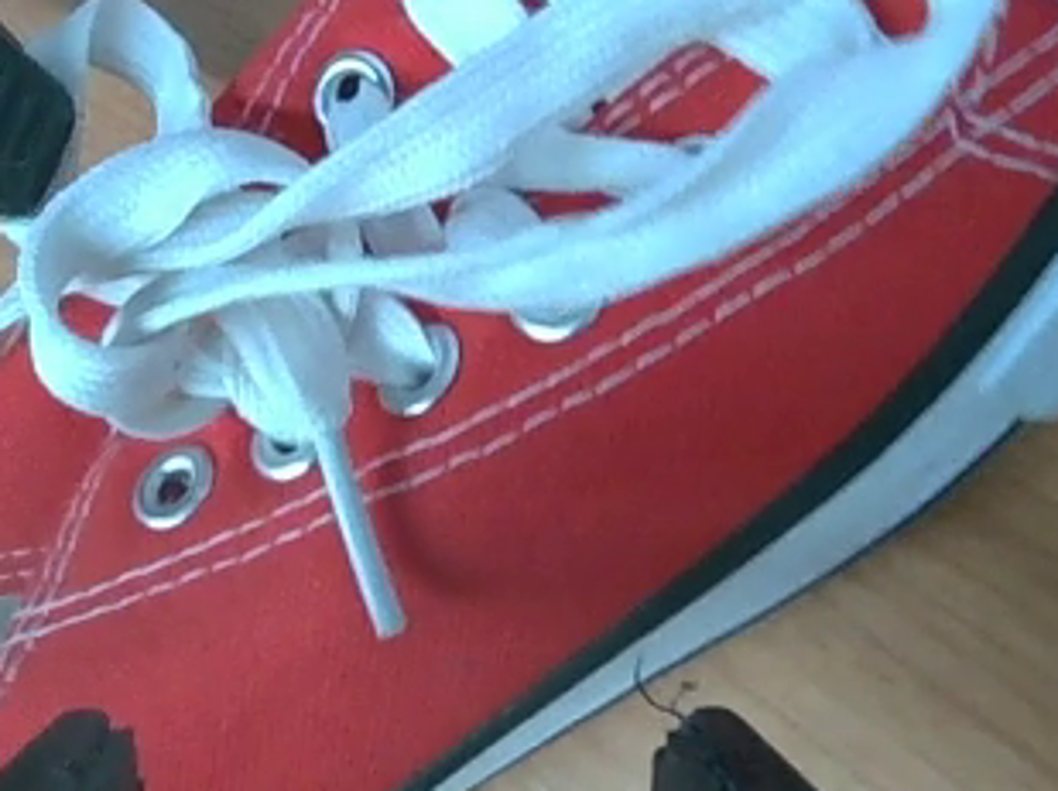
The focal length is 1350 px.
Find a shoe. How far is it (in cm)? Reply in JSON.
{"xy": [655, 409], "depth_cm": 12.3}
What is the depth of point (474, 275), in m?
0.120
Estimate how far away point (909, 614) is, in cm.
14.7
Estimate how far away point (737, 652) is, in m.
0.156
